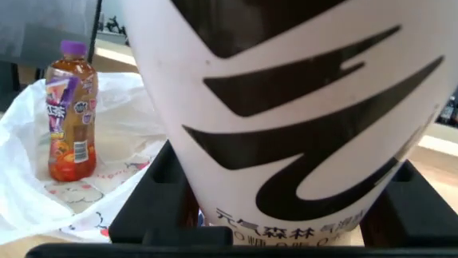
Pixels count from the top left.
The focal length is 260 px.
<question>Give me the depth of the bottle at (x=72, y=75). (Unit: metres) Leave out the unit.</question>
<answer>0.379</answer>
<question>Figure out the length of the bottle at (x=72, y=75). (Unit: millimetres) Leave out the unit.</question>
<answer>218</answer>
